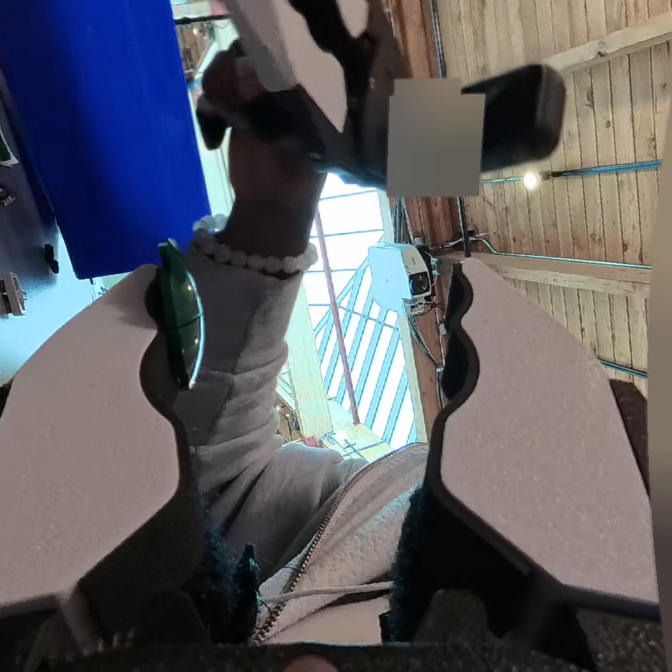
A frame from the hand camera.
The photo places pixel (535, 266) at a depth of 143.6 inches.
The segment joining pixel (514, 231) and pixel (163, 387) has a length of 164.7 inches.
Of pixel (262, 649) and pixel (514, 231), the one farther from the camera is pixel (514, 231).
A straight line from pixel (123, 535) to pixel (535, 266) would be 151.1 inches long.
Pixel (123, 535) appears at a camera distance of 2.6 inches.
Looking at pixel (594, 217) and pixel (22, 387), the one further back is pixel (594, 217).
